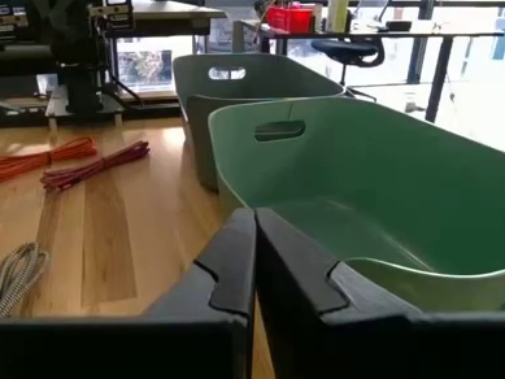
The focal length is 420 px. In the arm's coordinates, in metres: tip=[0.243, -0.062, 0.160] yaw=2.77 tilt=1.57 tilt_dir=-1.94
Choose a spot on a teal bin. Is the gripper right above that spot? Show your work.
Teal bin: at (460, 223)
Where the gripper would land: below the image
Gap right in the image ~ 0.192 m
Gap up in the image ~ 0.213 m
Image right, in the arm's axes = (cos(yaw), sin(yaw)) = (cos(2.77), sin(2.77)) = (-0.932, 0.363)
Image up, in the arm's axes = (-sin(yaw), cos(yaw)) = (-0.363, -0.932)
Move = gap right * image right + gap up * image up = 0.192 * (-0.932, 0.363) + 0.213 * (-0.363, -0.932) = (-0.256, -0.129) m
Goal = tip + move = (0.243, -0.062) + (-0.256, -0.129) = (-0.013, -0.191) m
Length of the move = sqrt((-0.256)**2 + (-0.129)**2) = 0.287 m
Lined up (within 0.02 m)? 0.287 >= 0.02, so no
